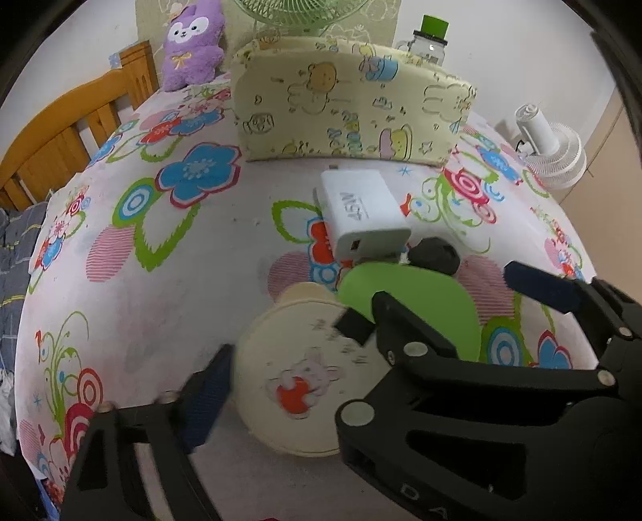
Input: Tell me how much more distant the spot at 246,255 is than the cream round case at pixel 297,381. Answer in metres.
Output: 0.047 m.
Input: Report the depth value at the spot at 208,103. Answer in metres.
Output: 0.266 m.
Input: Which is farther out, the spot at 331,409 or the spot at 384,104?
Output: The spot at 384,104.
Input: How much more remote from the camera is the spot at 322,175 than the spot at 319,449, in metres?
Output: 0.066 m.
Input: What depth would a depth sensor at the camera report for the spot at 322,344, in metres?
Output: 0.107 m.
